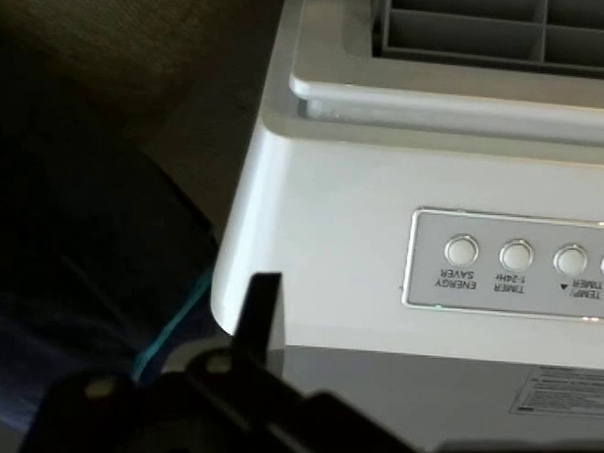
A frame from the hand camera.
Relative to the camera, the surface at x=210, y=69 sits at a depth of 52.2 centimeters.
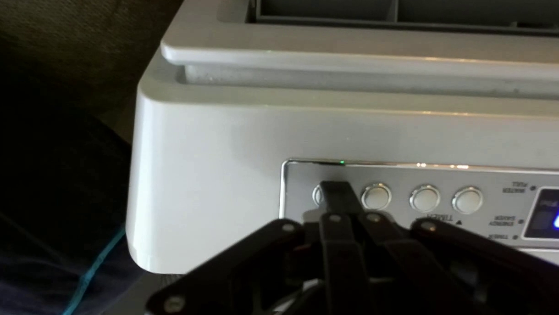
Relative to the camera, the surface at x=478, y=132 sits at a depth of 16.5 centimeters.
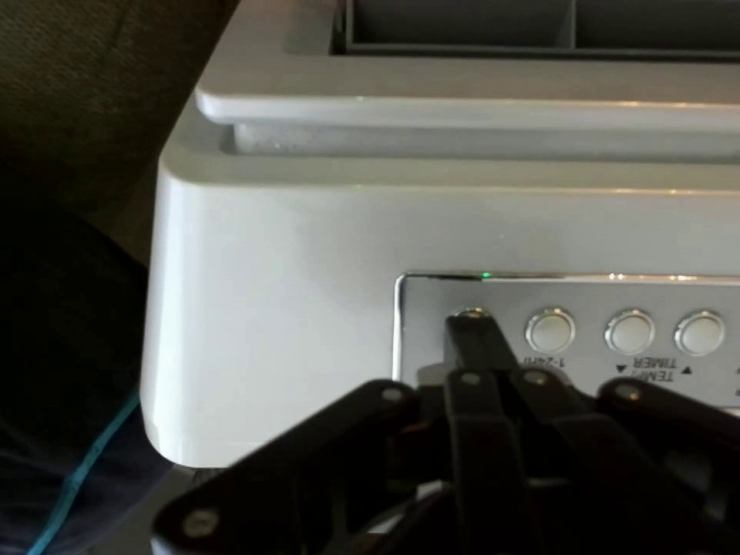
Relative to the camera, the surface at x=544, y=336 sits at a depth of 18.2 centimeters.
